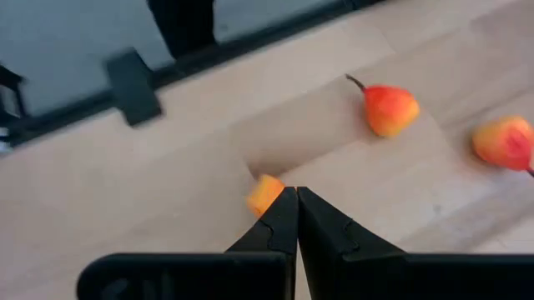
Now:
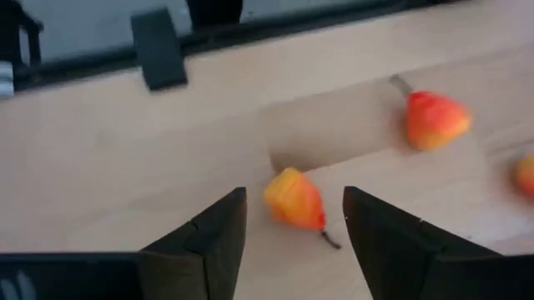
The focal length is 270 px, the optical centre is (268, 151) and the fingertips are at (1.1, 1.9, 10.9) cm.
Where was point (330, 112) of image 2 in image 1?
[296, 116]
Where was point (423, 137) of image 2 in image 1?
[382, 125]
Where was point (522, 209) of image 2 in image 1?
[485, 174]
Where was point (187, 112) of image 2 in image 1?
[167, 139]
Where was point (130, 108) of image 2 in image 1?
[115, 145]
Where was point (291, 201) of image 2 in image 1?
[268, 204]
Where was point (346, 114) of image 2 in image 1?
[311, 115]
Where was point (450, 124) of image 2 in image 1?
[402, 111]
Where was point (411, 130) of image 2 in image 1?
[371, 120]
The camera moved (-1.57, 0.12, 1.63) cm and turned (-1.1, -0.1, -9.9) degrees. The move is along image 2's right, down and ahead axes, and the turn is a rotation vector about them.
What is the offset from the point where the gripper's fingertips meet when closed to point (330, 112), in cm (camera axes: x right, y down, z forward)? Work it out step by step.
Match in image 1: (296, 116)
Lens distortion: small
Corrected for the turn = (296, 116) rotated by (1.1, 0.1, 9.9) degrees = (303, 116)
Disparity in x = 303 - 330 = -27 px
Pixels from centre = 303 - 268 = 35 px
Depth = (focal length * move right - pixels from centre * move ahead) / disparity = (270 * (-1.57) - 35 * 1.63) / (-27) = (-423.9 - 57.05) / (-27) = -480.95 / (-27) = 17.8 cm
Right of the camera = (x - centre x) * depth / focal length = (330 - 268) * 17.8 / 270 = 4.1 cm
Down from the camera = (y - centre y) * depth / focal length = (112 - 151) * 17.8 / 270 = -2.6 cm
From the fingertips = (right, down, depth) - fingertips = (4.1, -2.6, 17.8) - (1.1, 1.9, 10.9) = (3.0, -4.5, 6.9) cm
Between the fingers? no
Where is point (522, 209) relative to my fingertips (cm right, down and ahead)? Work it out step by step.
Match in image 1: (485, 174)
Lens distortion: small
Corrected for the turn = (485, 174) rotated by (1.1, 0.1, 9.9) degrees = (478, 206)
Disparity in x = 478 - 522 = -44 px
Pixels from centre = 478 - 268 = 210 px
Depth = (focal length * move right - pixels from centre * move ahead) / disparity = (270 * (-1.57) - 210 * 1.63) / (-44) = (-423.9 - 342.3) / (-44) = -766.2 / (-44) = 17.4 cm
Right of the camera ~ 16.6 cm
Down from the camera ~ 3.8 cm
From the fingertips = (right, down, depth) - fingertips = (16.6, 3.8, 17.4) - (1.1, 1.9, 10.9) = (15.5, 1.9, 6.5) cm
Between the fingers? no
